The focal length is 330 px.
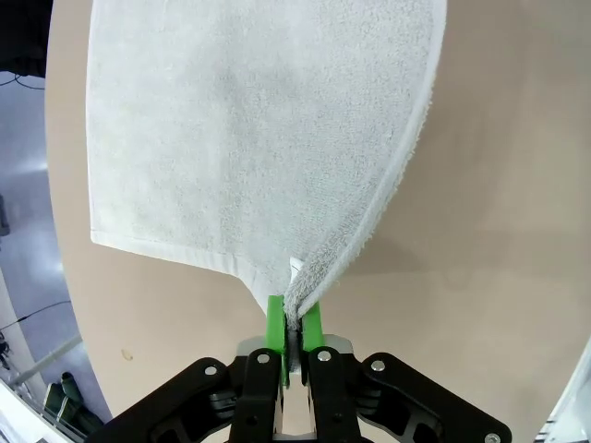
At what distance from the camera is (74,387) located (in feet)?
6.827

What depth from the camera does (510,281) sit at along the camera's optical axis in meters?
0.214

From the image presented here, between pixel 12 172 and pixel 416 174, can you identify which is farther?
pixel 12 172

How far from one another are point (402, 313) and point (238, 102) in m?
0.205

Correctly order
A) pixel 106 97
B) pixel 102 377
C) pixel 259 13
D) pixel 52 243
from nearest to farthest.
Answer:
pixel 259 13
pixel 106 97
pixel 102 377
pixel 52 243

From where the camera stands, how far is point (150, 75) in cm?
25.6

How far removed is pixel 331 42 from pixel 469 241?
0.552ft

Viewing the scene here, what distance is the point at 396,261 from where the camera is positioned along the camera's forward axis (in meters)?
0.238

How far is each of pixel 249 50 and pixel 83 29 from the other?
0.218 meters

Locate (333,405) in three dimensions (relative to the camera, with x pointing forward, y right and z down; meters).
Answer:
(0.083, 0.011, 0.049)

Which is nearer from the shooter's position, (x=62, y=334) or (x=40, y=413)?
(x=40, y=413)

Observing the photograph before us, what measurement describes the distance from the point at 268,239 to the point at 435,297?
13.7cm

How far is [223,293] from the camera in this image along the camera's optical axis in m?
0.293

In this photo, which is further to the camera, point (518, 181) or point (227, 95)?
point (227, 95)

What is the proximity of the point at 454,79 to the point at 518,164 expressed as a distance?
0.073 m

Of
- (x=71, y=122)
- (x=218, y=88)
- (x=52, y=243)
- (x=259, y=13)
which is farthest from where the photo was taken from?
(x=52, y=243)

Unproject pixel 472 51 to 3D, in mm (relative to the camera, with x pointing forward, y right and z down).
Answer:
(180, 119, -118)

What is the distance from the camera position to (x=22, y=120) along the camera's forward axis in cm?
161.8

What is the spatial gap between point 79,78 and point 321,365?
1.196 feet

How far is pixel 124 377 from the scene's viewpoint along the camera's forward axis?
0.395 metres

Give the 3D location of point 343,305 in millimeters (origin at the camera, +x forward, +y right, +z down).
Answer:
(260, 39, 61)

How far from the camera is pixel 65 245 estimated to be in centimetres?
35.9

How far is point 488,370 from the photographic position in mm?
236
